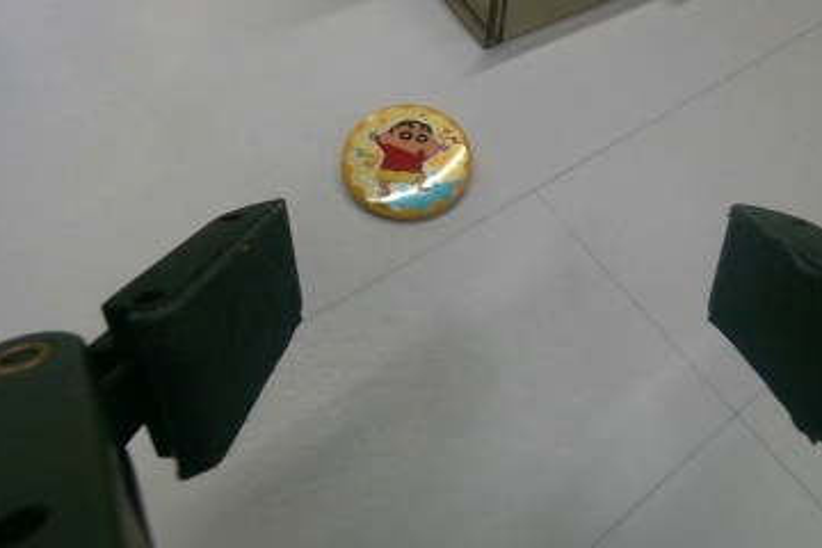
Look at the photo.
the round badge width (real) (millimetres): 42
camera depth of the round badge (millimetres): 164
